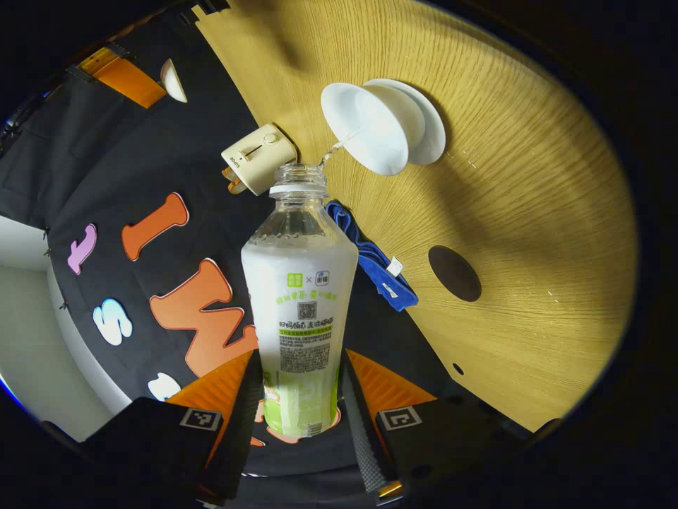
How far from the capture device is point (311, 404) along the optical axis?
10.5 cm

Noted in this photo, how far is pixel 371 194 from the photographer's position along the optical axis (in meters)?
0.32

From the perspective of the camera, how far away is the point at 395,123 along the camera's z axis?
0.312 ft

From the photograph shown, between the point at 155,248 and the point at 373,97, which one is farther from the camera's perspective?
the point at 155,248

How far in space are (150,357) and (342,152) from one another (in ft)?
3.06

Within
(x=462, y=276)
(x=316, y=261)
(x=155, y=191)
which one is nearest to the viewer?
(x=316, y=261)

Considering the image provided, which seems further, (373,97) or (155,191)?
(155,191)

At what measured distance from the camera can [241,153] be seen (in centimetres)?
42.1

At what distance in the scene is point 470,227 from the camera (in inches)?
7.04

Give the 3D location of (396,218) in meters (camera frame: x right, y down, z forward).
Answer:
(0.081, -0.057, 0.305)

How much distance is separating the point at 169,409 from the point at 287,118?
1.528ft

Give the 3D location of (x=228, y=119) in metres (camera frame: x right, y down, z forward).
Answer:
(-0.296, -0.456, 0.488)

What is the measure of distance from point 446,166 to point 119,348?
1156mm

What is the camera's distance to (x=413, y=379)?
1.917 ft

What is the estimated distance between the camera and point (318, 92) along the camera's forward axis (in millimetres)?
197

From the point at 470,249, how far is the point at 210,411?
0.24m

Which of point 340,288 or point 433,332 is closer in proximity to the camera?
point 340,288

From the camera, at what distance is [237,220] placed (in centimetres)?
60.8

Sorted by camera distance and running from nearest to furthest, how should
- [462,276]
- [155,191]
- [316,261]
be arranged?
[316,261], [462,276], [155,191]

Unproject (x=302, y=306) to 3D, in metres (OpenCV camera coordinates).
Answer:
(-0.015, 0.025, 0.091)

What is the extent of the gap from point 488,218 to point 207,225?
0.67 metres

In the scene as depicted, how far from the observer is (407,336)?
2.018 ft

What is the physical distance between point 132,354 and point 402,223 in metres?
1.03
